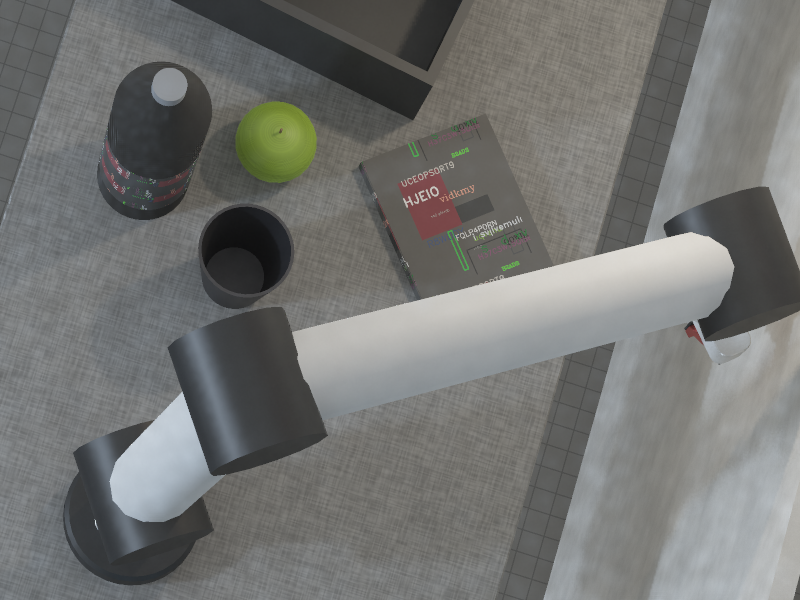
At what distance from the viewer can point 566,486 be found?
12.860ft

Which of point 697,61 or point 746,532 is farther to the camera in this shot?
point 697,61

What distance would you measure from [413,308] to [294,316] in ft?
1.714

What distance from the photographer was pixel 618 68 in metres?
3.252

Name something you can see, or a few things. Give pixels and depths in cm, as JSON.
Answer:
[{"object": "bottle", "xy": [153, 140], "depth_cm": 290.7}, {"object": "cup", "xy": [244, 254], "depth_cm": 315.1}]

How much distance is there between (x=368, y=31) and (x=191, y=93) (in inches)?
14.36

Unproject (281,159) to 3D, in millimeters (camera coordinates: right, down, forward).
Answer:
(-111, -132, 3113)

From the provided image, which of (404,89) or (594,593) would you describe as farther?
(594,593)

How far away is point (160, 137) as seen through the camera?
2904mm

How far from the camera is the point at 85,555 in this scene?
3.035m

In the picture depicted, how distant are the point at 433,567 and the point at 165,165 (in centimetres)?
47.2

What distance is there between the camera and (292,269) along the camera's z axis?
10.363 feet

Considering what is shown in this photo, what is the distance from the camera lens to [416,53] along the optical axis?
322.1cm

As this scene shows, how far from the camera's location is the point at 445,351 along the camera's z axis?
8.625 ft

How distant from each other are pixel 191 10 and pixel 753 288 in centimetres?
70.9

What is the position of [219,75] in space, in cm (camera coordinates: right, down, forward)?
(-17.4, -21.6, 318.9)

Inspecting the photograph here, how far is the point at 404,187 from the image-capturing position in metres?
3.175

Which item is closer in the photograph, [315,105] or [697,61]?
[315,105]
